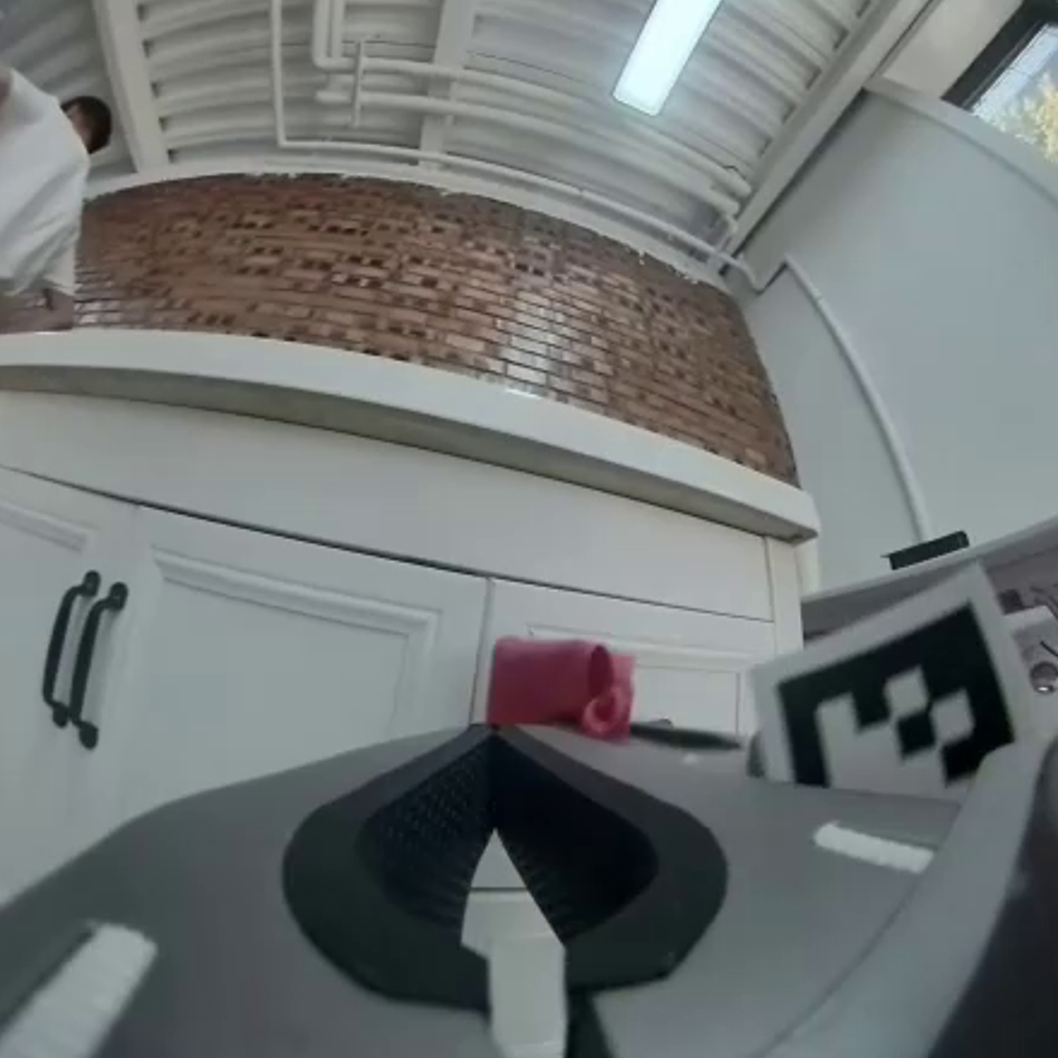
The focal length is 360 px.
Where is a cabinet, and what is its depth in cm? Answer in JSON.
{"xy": [304, 640], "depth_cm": 22.4}
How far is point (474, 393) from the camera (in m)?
0.260
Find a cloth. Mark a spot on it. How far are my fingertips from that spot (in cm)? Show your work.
Where the fingertips would meet: pixel (521, 718), depth ≈ 11.0 cm
Cloth: pixel (561, 686), depth ≈ 17.3 cm
Forward = object depth − fingertip depth = 17.3 − 11.0 = 6.3 cm
Right of the fingertips ≈ 2.4 cm
Down from the fingertips ≈ 1.4 cm
Total distance = √(forward² + right² + down²) = √(6.3² + 2.4² + 1.4²) = 6.9 cm
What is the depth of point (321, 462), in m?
0.259
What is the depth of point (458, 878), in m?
0.083
